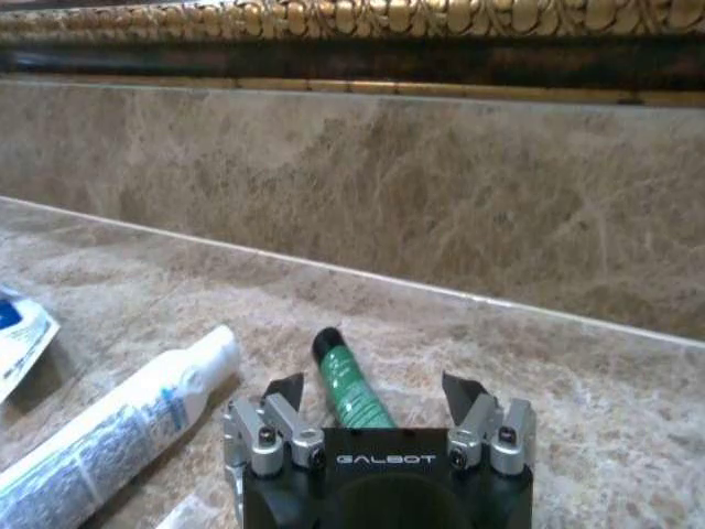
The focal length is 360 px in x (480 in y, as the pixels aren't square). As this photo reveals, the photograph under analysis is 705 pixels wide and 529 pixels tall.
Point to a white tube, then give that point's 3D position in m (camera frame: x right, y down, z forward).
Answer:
(121,424), at (-0.129, 0.062, 0.195)

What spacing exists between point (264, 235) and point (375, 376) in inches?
6.97

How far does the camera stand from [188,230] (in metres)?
0.408

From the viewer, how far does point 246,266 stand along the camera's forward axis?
365mm

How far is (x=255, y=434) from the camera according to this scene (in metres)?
0.125

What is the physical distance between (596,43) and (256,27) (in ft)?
0.775

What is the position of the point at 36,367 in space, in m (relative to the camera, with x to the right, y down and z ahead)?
(-0.251, 0.056, 0.279)

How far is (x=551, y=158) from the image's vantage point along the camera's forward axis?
0.824 ft

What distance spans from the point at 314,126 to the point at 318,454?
23.3 centimetres

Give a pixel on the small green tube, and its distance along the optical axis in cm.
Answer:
(350, 395), 21.9 cm

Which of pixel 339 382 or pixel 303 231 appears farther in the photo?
pixel 303 231

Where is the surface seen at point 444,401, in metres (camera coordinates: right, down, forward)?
(0.059, 0.065, 0.240)

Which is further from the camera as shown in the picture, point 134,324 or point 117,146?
point 117,146

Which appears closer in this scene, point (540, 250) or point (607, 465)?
point (607, 465)

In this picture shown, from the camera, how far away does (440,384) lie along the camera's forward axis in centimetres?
24.9

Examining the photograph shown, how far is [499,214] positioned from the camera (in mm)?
278

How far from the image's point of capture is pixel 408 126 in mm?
279

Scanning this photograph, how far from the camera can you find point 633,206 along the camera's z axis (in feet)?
0.801

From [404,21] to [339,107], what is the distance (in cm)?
7.4
